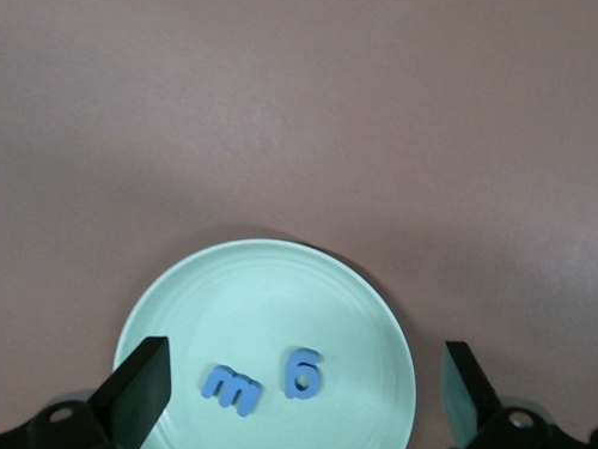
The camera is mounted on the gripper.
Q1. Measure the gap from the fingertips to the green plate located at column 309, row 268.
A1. 6.0 inches

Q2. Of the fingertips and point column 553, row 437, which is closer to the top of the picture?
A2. the fingertips

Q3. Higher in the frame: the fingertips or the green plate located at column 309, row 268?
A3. the green plate located at column 309, row 268

